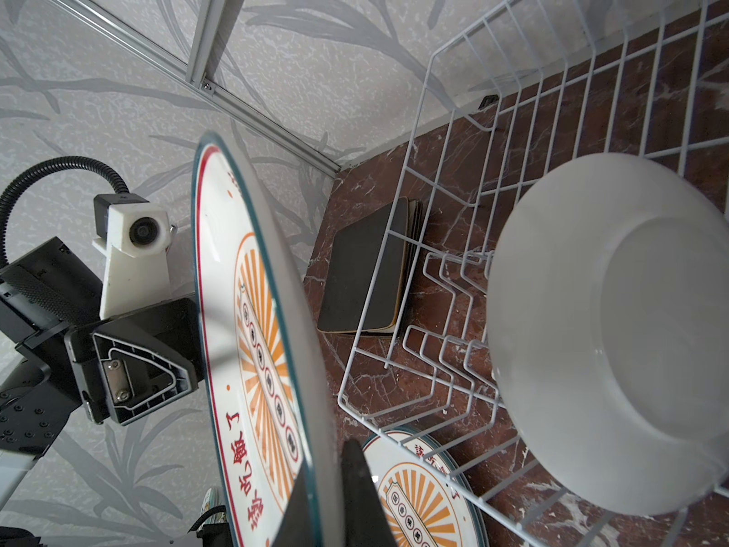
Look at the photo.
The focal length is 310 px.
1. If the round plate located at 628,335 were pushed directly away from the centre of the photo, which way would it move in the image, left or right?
right
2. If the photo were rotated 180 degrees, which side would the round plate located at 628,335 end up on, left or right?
left
